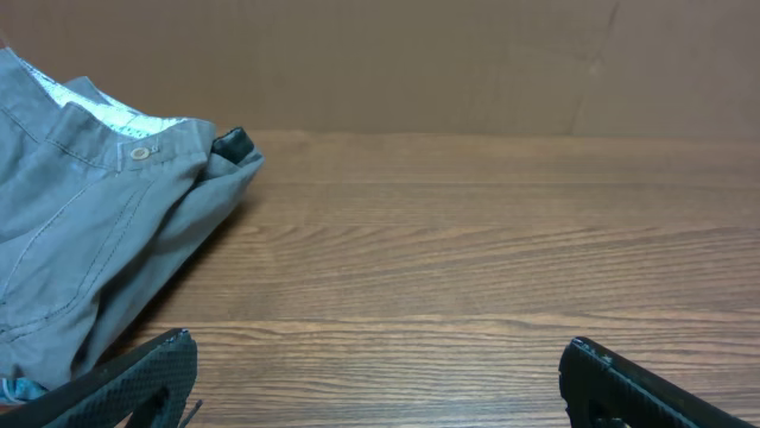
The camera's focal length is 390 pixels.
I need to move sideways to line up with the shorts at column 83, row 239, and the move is 17.9 cm left.
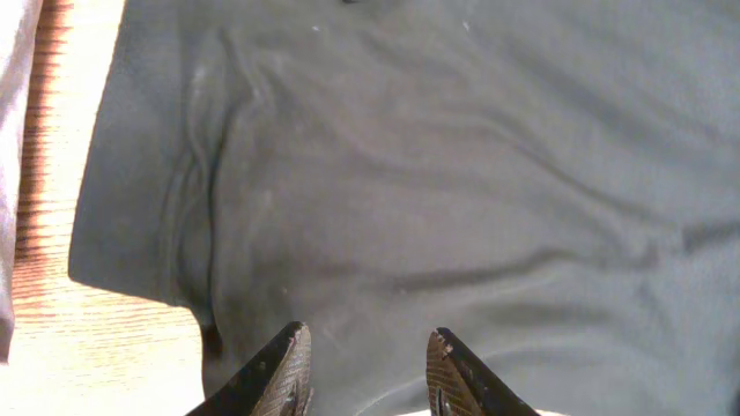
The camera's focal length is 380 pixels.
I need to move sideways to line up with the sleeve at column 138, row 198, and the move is 14.9 cm left.
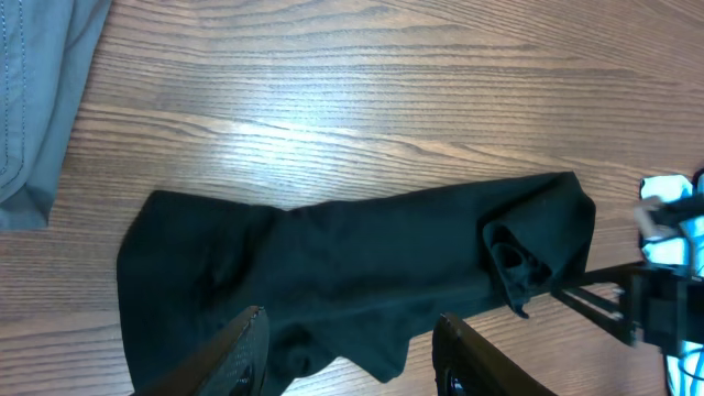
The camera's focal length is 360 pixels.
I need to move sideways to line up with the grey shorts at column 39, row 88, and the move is 17.0 cm left.
